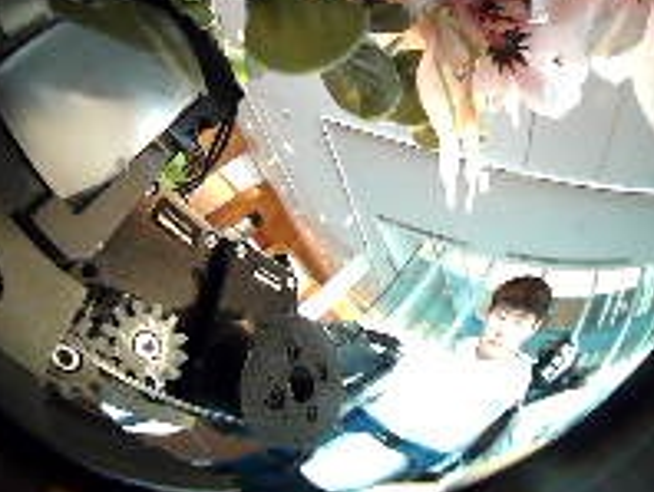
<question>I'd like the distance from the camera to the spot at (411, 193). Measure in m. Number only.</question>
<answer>2.89</answer>
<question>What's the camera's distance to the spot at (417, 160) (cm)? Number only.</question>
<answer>237</answer>
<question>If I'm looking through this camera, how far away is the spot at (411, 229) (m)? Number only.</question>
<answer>3.50</answer>
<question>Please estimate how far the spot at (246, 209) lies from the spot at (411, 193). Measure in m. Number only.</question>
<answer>6.47</answer>
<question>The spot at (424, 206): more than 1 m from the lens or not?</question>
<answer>Yes</answer>
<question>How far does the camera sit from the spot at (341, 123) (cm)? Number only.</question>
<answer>273</answer>
